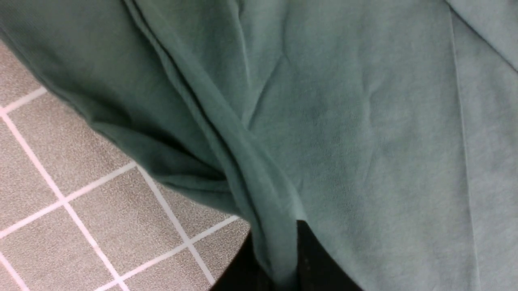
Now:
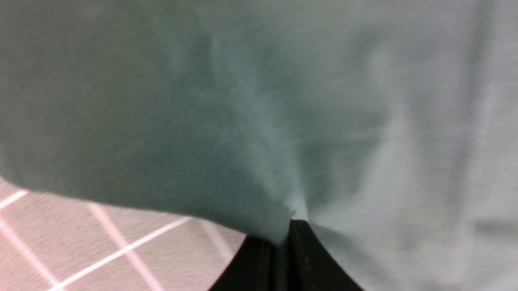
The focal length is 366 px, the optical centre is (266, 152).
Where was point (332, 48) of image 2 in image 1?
[349, 183]
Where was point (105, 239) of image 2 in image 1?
out of view
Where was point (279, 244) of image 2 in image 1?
on the gripper
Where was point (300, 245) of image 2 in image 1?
on the gripper
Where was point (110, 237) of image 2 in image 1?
out of view
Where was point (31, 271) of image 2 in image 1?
out of view
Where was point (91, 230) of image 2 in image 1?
out of view
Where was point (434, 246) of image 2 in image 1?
out of view
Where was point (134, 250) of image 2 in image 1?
out of view
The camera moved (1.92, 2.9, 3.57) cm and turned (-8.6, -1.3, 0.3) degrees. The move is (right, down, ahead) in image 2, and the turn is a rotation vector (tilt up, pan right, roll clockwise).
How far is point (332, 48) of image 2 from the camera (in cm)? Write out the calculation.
Same point in image 1: (349, 183)
Lens distortion: small
Without the rotation = (349, 183) rotated by (8.6, 1.3, -0.3) degrees = (358, 128)
Disparity in y = 128 − 48 = 80 px
Pixels from centre = 128 − 152 = -24 px
Depth = (focal length × move down − pixels from centre × move ahead) / disparity = (366 × 2.9 − (-24) × 3.57) / 80 = (1061.4 − (-85.68)) / 80 = 1147.08 / 80 = 14.3 cm
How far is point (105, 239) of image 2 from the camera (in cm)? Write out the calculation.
Same point in image 1: out of view, so can't triangulate
Depth ≈ 17.4 cm
